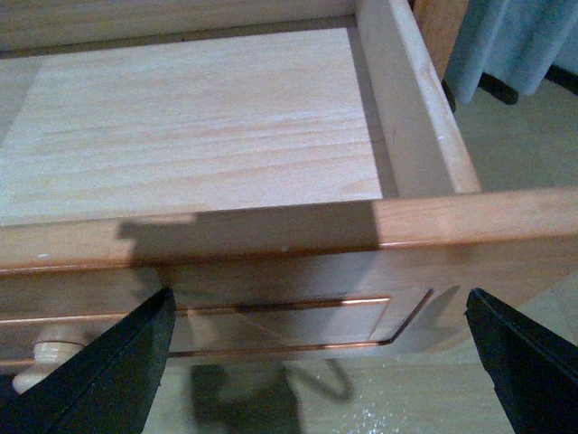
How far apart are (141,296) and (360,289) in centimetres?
6.3

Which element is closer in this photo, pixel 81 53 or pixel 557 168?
pixel 81 53

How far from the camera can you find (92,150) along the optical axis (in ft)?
0.833

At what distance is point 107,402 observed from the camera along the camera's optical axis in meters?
0.070

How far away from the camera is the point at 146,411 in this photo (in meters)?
0.086

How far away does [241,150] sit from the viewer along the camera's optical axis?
24.3 cm

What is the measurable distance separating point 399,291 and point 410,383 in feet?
1.584

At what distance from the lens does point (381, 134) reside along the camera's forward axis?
24.1cm

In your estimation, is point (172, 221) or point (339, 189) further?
point (339, 189)

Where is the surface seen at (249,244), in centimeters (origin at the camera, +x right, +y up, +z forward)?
(-0.9, -0.5, 8.5)

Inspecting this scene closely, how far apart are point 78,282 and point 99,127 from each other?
21.1 centimetres

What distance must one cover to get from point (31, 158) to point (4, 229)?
203mm

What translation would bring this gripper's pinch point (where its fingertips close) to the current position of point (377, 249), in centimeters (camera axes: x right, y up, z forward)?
(1.3, 1.6, -1.7)

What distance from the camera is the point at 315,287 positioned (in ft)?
0.336

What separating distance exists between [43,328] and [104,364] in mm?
71

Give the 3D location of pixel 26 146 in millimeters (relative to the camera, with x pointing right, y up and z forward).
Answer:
(-193, 55, 261)

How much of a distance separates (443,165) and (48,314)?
14.8cm

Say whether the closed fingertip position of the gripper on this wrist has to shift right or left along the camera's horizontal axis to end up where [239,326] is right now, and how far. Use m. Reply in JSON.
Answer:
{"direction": "left", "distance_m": 0.026}

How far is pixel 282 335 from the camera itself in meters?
0.144

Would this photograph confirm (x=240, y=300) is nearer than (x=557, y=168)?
Yes

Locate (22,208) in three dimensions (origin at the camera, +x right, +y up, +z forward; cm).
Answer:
(-17.4, 0.8, 23.1)

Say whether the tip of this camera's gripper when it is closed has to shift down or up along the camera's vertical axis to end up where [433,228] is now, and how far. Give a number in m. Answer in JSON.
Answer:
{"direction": "up", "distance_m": 0.021}

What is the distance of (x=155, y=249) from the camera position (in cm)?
8.6

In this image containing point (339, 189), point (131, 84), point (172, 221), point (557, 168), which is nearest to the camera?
point (172, 221)

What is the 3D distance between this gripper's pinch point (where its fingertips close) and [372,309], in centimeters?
3.0

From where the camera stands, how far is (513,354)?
8.3 centimetres

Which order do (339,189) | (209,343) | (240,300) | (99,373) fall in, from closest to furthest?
(99,373)
(240,300)
(209,343)
(339,189)
